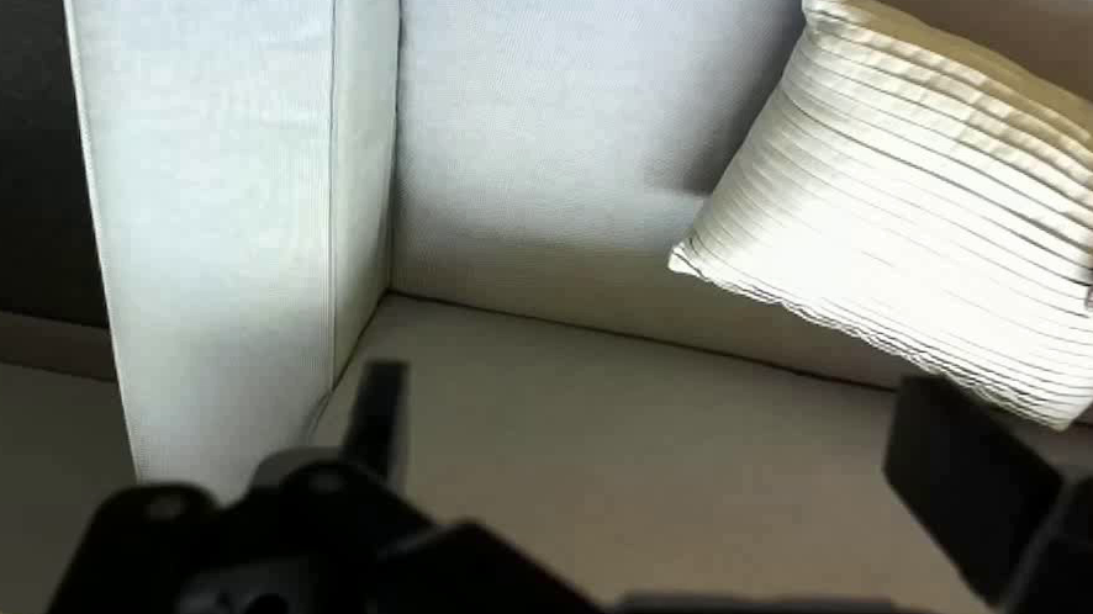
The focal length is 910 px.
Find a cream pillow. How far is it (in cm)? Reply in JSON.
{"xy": [930, 217], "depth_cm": 67.2}
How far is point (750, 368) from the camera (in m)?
0.94
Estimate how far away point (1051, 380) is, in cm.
77.0
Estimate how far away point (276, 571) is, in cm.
11.3
